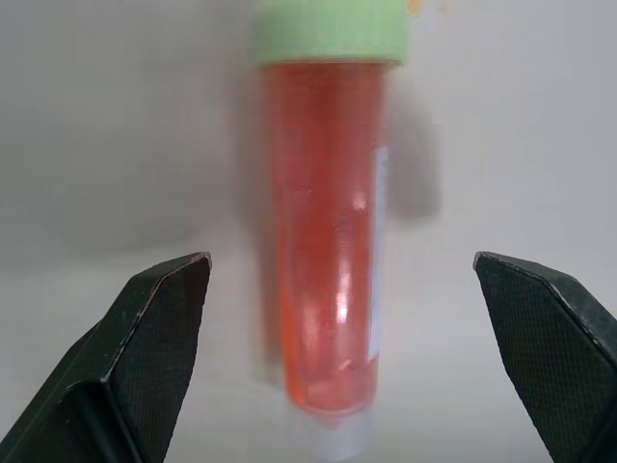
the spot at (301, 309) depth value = 10.0 cm
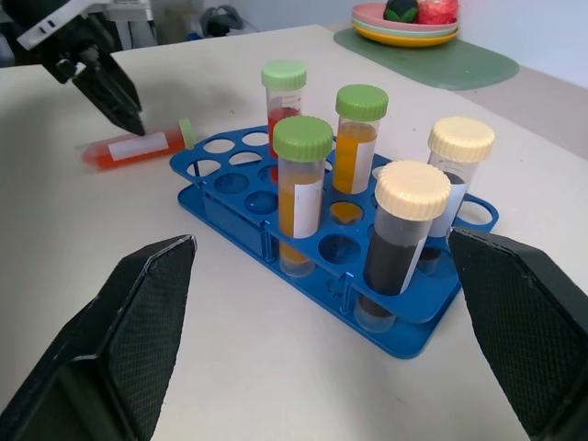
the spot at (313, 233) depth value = 24.7 cm
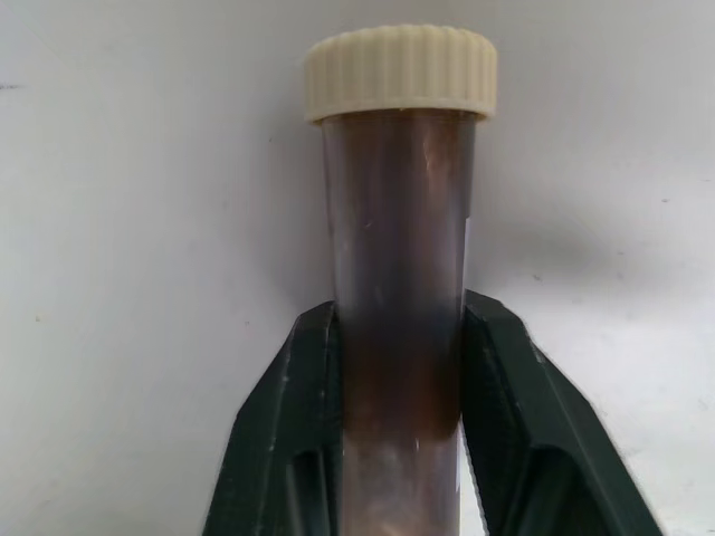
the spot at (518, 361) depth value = 6.6 cm
